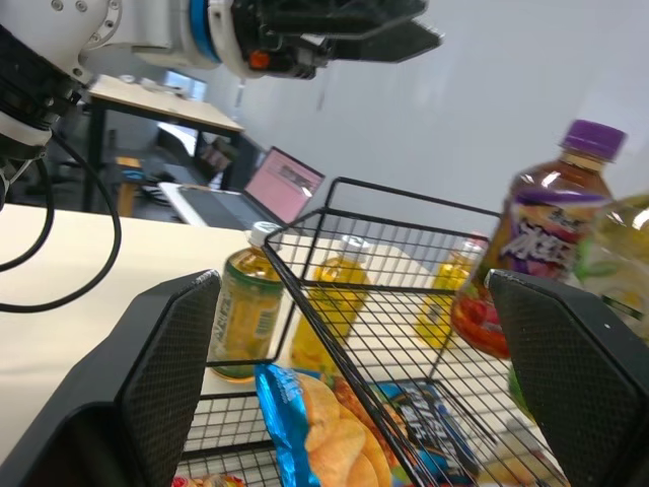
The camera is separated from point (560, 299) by 7.6 cm.
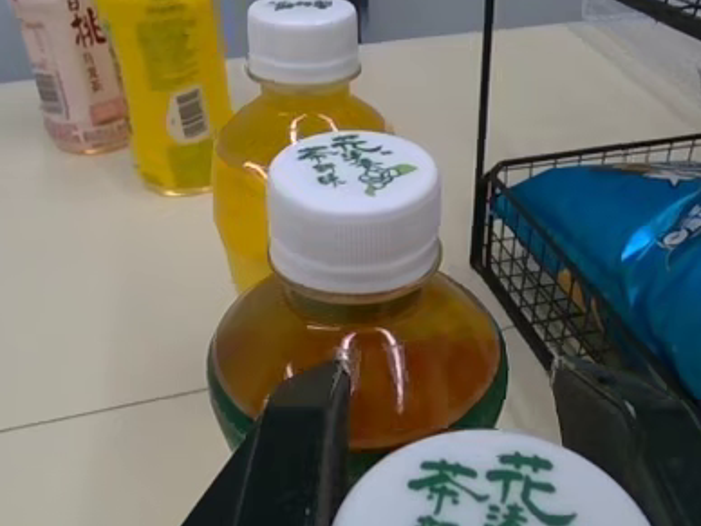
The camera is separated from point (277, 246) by 12.0 cm.
